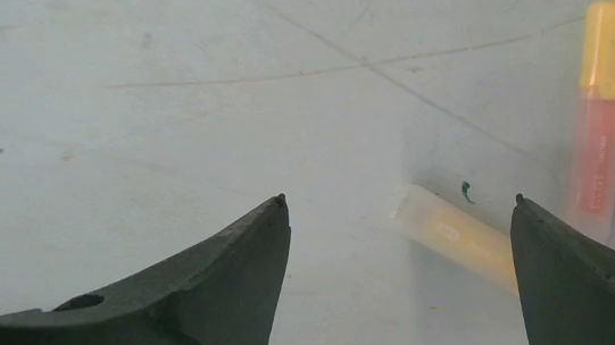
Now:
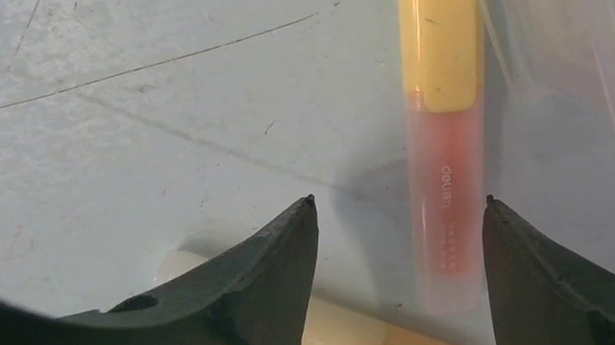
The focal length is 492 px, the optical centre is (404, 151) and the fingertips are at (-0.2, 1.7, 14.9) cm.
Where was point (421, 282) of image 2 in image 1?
[570, 221]
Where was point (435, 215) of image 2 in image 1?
[592, 169]
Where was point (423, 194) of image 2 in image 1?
[585, 154]
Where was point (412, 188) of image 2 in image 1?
[576, 151]
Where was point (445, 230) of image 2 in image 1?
[597, 180]
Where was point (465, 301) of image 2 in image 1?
[601, 234]
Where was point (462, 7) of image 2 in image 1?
out of view
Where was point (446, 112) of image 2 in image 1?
[610, 100]
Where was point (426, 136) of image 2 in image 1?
[594, 116]
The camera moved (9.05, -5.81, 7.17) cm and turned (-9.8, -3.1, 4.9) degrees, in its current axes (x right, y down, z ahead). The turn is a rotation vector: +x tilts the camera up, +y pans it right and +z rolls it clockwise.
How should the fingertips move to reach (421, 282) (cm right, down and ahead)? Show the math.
Match in image 1: (570, 221)
Lens distortion: small
With the camera's turn undone = (570, 221) rotated by (9.8, 3.1, -4.9) degrees = (601, 121)
Disparity in x = 601 − 421 = 180 px
Pixels from centre = 601 − 404 = 197 px
Depth = (focal length × move right − pixels from centre × move ahead) ÷ disparity = (492 × 9.05 − 197 × 7.17) ÷ 180 = (4452.6 − 1412.49) ÷ 180 = 3040.11 ÷ 180 = 16.9 cm
Right of the camera = (x − centre x) × depth ÷ focal length = (421 − 404) × 16.9 ÷ 492 = 0.6 cm
Down from the camera = (y − centre y) × depth ÷ focal length = (282 − 151) × 16.9 ÷ 492 = 4.5 cm
Offset = (right, down, depth) − fingertips = (0.6, 4.5, 16.9) − (-0.2, 1.7, 14.9) = (0.8, 2.8, 2.0) cm
Would closing now pinch that exact spot? no
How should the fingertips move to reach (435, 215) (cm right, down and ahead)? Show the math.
Match in image 1: (592, 169)
Lens distortion: small
With the camera's turn undone = (592, 169) rotated by (9.8, 3.1, -4.9) degrees = (623, 66)
Disparity in x = 623 − 435 = 188 px
Pixels from centre = 623 − 404 = 219 px
Depth = (focal length × move right − pixels from centre × move ahead) ÷ disparity = (492 × 9.05 − 219 × 7.17) ÷ 188 = (4452.6 − 1570.23) ÷ 188 = 2882.37 ÷ 188 = 15.3 cm
Right of the camera = (x − centre x) × depth ÷ focal length = (435 − 404) × 15.3 ÷ 492 = 1.0 cm
Down from the camera = (y − centre y) × depth ÷ focal length = (215 − 151) × 15.3 ÷ 492 = 2.0 cm
Offset = (right, down, depth) − fingertips = (1.0, 2.0, 15.3) − (-0.2, 1.7, 14.9) = (1.2, 0.3, 0.4) cm
Would closing now pinch that exact spot? yes
